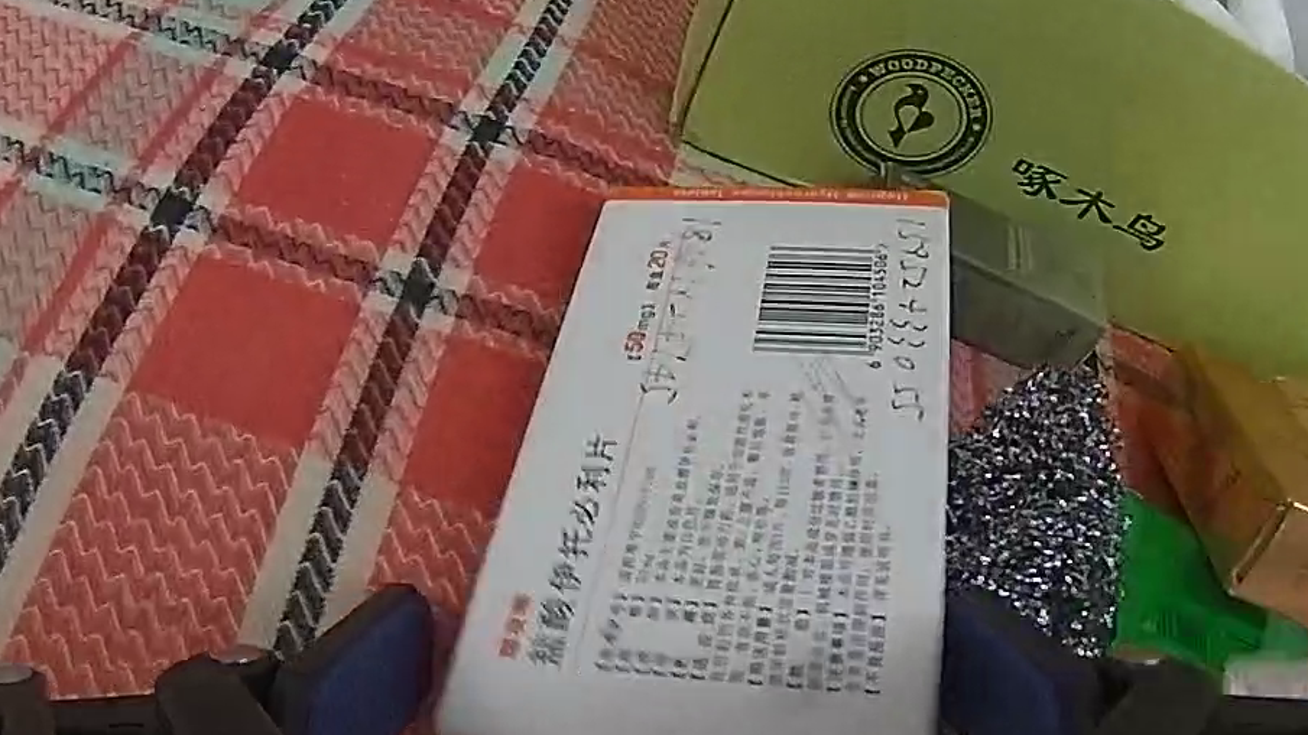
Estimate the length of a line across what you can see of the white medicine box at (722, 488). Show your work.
Physical size ~ 6.0 cm
Opposite edges: (511, 481), (946, 496)
Size in pixels = sqrt((946 - 511)**2 + (496 - 481)**2) = 435 px
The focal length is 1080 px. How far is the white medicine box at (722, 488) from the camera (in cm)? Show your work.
Distance from the camera = focal length * physical size / size in pixels = 1080 * 6.0 / 435 = 14.9 cm
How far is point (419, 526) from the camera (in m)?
0.167
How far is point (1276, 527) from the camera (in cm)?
17.6
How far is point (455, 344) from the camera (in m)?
0.192
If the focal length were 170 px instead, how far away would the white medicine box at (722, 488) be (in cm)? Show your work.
Distance from the camera = focal length * physical size / size in pixels = 170 * 6.0 / 435 = 2.3 cm
